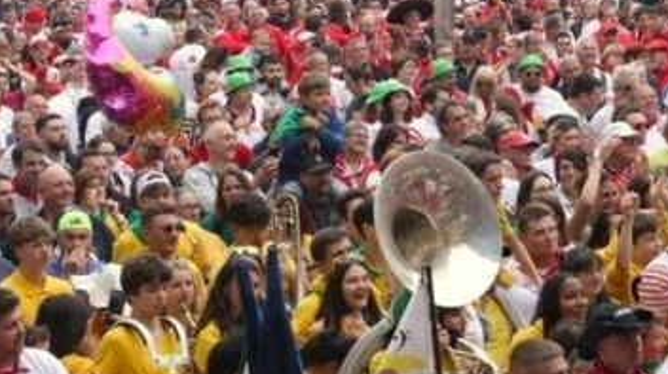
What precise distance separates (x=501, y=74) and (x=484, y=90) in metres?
1.13

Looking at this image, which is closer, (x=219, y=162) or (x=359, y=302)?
(x=359, y=302)

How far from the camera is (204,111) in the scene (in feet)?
52.8

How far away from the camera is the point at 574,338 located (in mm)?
9701

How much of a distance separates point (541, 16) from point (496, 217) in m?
13.6

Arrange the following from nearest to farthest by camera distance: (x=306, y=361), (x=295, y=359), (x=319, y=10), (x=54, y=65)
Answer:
(x=295, y=359)
(x=306, y=361)
(x=54, y=65)
(x=319, y=10)

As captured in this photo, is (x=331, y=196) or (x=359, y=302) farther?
(x=331, y=196)

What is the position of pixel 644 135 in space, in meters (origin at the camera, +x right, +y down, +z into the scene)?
(1.52, -0.25, 15.11)

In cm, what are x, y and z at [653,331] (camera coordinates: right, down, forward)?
(107, 48, 1034)

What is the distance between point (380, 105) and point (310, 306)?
217 inches

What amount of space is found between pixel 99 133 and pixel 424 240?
6.72 meters

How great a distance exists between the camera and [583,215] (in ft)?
41.5

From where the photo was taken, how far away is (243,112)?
1682cm

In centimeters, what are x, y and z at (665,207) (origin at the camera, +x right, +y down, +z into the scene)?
(137, 9, 1280)

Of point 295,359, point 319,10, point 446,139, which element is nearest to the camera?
point 295,359

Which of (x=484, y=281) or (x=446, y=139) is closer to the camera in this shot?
(x=484, y=281)

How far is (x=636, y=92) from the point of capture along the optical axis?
16146 mm

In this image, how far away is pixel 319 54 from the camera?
1907 cm

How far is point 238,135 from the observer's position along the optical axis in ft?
52.7

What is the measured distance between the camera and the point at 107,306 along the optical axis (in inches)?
418

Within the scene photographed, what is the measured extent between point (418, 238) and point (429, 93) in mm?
6765

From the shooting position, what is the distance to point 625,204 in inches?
494

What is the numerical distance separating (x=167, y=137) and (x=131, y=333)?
5.01 m
